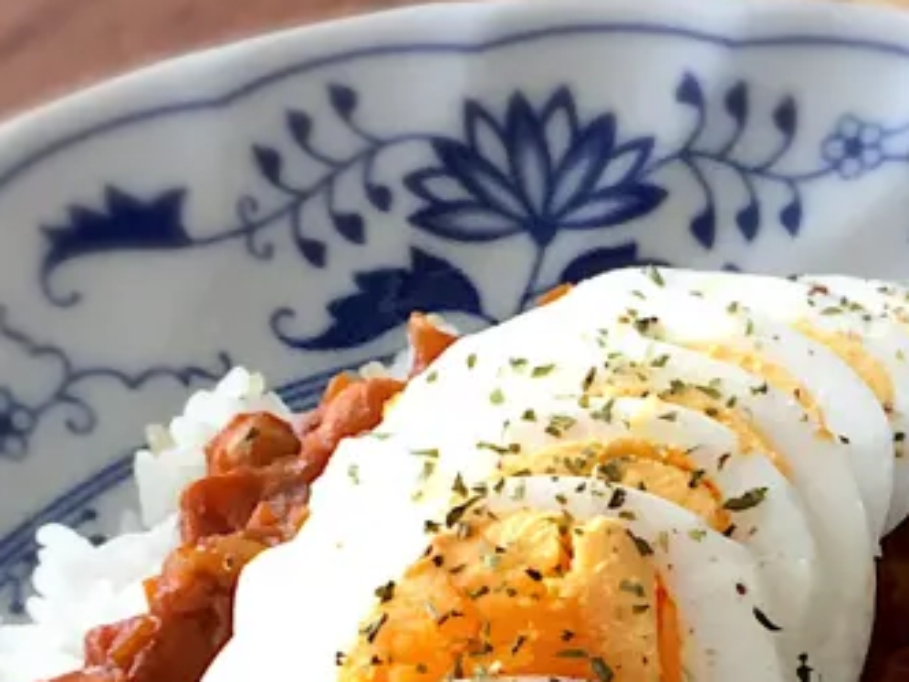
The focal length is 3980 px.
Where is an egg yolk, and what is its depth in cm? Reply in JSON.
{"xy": [521, 609], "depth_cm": 41.5}
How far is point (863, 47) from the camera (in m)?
0.513
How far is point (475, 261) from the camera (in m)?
0.515
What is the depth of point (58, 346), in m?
0.501
